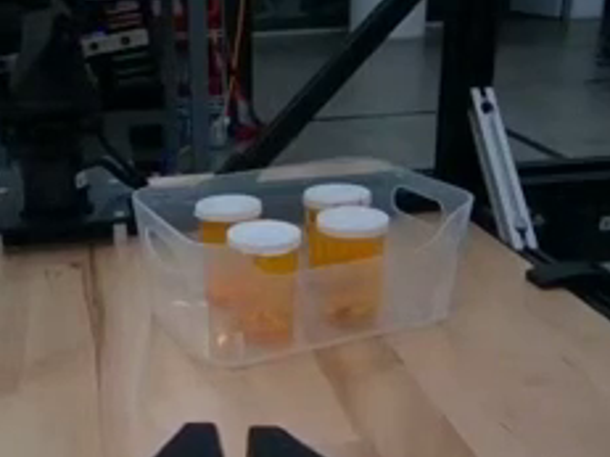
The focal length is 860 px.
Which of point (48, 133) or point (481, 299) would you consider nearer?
point (481, 299)

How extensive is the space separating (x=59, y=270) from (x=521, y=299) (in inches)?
13.46

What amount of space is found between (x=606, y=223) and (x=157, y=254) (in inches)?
17.88

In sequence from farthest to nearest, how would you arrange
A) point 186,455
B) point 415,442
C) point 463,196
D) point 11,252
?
1. point 11,252
2. point 463,196
3. point 415,442
4. point 186,455

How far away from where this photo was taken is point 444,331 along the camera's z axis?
0.562m

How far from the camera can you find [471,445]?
0.439 meters

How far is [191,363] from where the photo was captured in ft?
1.688

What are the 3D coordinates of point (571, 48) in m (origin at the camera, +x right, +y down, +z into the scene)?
(1.566, -1.058, 5.605)

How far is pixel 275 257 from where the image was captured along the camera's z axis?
1.620 feet

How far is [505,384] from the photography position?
501 millimetres

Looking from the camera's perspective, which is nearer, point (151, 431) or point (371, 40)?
point (151, 431)

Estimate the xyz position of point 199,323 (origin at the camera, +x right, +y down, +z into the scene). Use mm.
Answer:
(-64, 57, 507)

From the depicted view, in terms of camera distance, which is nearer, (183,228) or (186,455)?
(186,455)

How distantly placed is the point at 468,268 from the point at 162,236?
25.2 centimetres

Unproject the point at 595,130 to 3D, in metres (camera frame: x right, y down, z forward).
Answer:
(1.155, -0.381, 3.762)

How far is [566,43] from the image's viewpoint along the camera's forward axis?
18.785ft

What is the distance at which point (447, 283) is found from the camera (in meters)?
0.561

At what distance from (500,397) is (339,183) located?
22.6 centimetres

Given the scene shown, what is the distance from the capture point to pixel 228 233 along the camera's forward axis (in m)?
0.497

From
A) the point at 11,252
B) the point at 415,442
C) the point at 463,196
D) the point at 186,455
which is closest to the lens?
the point at 186,455

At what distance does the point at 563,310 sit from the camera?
0.599 m

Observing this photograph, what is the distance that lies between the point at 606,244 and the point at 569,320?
0.256 metres

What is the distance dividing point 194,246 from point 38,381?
125 millimetres
